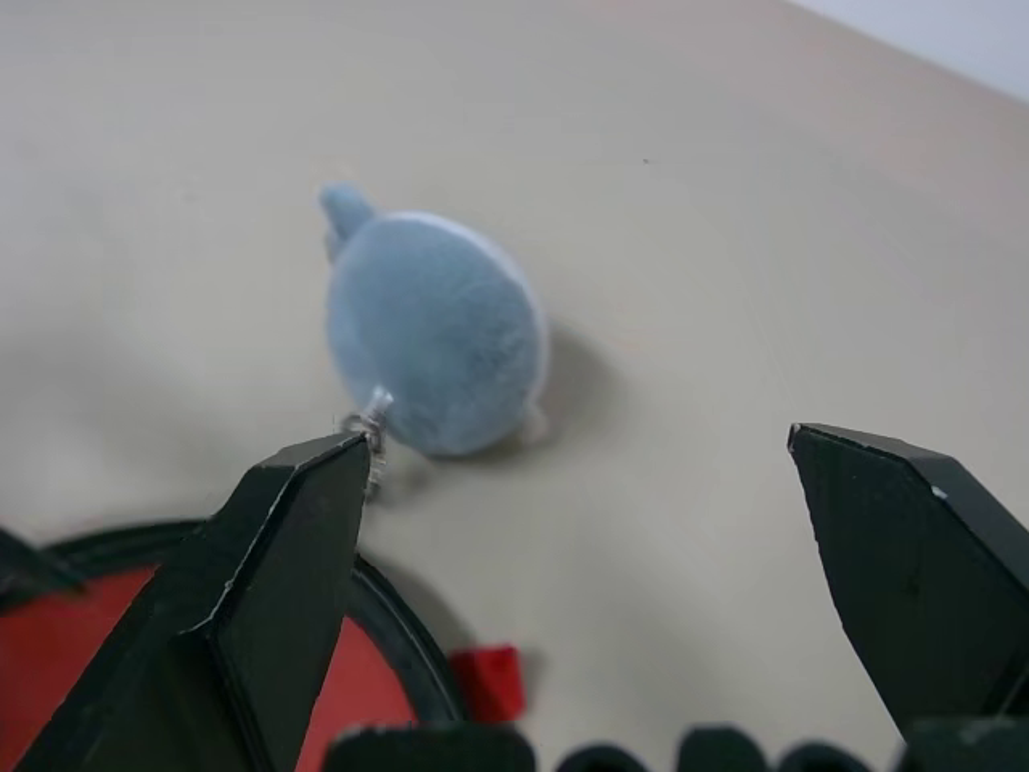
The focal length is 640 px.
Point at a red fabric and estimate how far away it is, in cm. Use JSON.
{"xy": [487, 674], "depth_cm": 18.0}
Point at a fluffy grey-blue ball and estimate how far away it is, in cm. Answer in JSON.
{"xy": [438, 322], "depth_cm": 19.7}
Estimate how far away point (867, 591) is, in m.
0.08
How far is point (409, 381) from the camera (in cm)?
20.0
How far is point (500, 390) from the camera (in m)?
0.20
